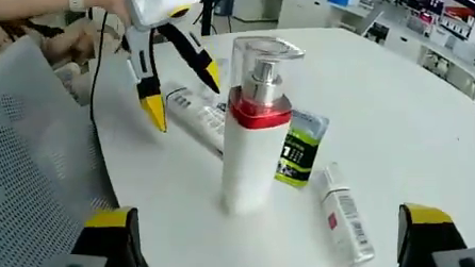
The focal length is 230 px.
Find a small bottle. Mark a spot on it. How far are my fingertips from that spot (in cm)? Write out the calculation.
Where the fingertips would meet: at (287, 201), depth ≈ 12.8 cm
Small bottle: at (258, 110), depth ≈ 13.8 cm
Forward = object depth - fingertip depth = 13.8 - 12.8 = 1.0 cm
Right of the fingertips ≈ -1.8 cm
Down from the fingertips ≈ -5.5 cm
Total distance = sqrt(forward^2 + right^2 + down^2) = sqrt(1.0^2 + (-1.8)^2 + (-5.5)^2) = 5.9 cm
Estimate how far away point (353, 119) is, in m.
0.387
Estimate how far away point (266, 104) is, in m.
0.140
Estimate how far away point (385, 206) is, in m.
0.236
